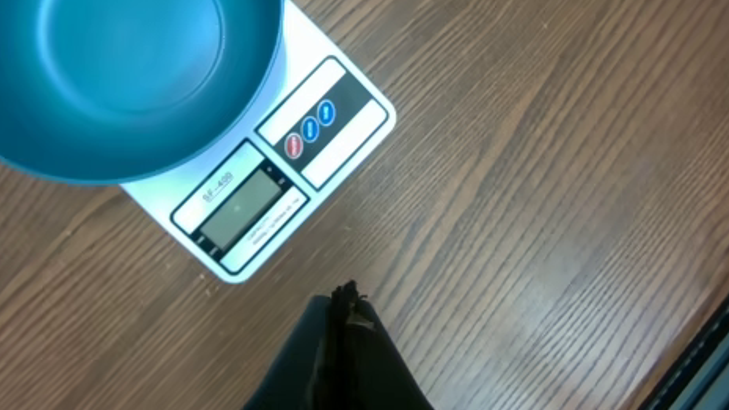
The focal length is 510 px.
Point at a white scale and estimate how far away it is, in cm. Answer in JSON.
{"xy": [230, 203], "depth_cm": 31.1}
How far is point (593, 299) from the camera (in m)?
0.351
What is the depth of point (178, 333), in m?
0.323
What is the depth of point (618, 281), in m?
0.353
